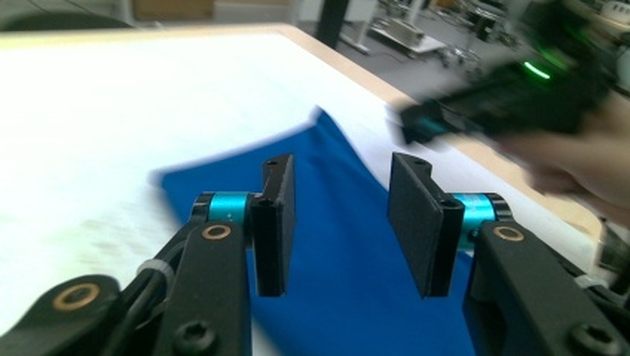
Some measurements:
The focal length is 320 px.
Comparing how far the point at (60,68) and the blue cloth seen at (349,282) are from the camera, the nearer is the blue cloth seen at (349,282).
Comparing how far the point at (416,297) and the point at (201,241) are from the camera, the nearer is the point at (201,241).
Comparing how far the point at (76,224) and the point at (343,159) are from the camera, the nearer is the point at (76,224).
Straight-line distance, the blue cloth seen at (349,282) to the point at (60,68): 335 millimeters.
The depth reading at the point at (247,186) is 254 millimeters.
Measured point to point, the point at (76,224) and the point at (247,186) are 112 millimeters apart.
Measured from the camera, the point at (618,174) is 198 millimeters away.
